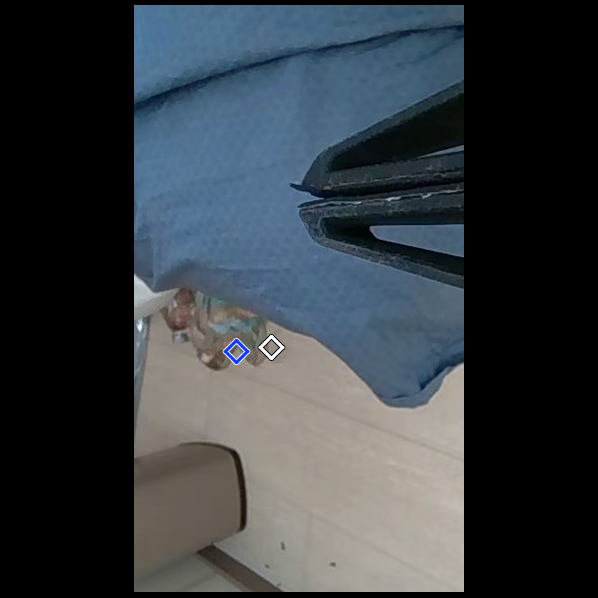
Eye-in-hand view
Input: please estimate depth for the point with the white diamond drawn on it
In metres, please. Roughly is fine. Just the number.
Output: 1.17
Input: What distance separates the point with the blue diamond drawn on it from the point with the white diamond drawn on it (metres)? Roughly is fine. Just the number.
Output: 0.10
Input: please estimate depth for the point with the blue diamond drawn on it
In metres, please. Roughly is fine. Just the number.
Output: 1.24
